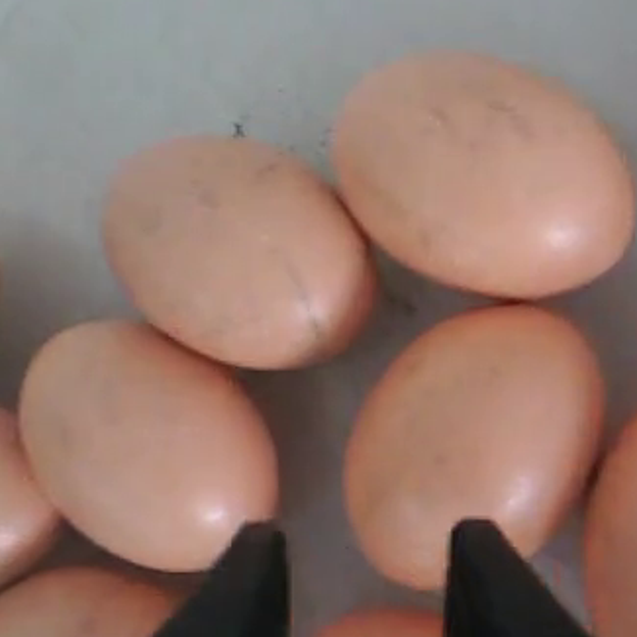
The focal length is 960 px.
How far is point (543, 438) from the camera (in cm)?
16.4
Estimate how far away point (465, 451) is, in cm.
16.3
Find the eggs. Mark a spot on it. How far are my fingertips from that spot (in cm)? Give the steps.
Where the fingertips would meet: pixel (364, 590), depth ≈ 12.0 cm
Eggs: pixel (479, 169), depth ≈ 16.3 cm
Forward = object depth - fingertip depth = 16.3 - 12.0 = 4.3 cm
Right of the fingertips ≈ 1.9 cm
Down from the fingertips ≈ -6.0 cm
Distance = sqrt(forward^2 + right^2 + down^2) = sqrt(4.3^2 + 1.9^2 + (-6.0)^2) = 7.6 cm
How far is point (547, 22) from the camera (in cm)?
20.2
